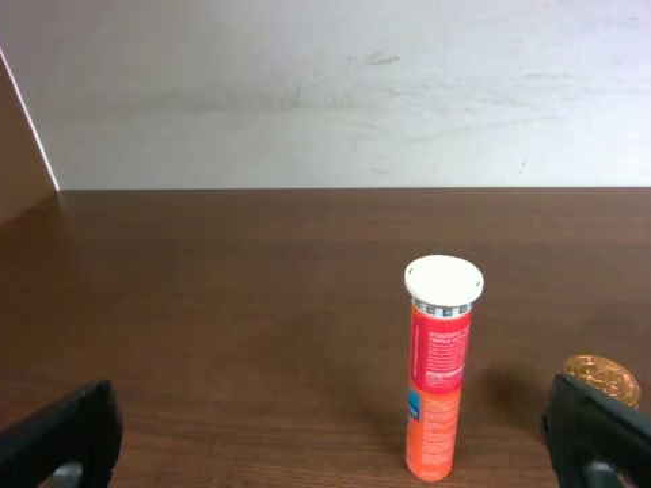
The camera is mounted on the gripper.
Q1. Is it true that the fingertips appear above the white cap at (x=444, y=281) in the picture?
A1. No.

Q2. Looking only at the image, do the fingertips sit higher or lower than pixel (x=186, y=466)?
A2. In the image, the fingertips appear higher than pixel (x=186, y=466).

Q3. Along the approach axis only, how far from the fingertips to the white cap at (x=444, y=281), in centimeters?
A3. Around 9.0 centimeters to go.

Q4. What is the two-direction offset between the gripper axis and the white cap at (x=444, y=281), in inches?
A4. You'd move 1.8 inches right and 0.9 inches down.

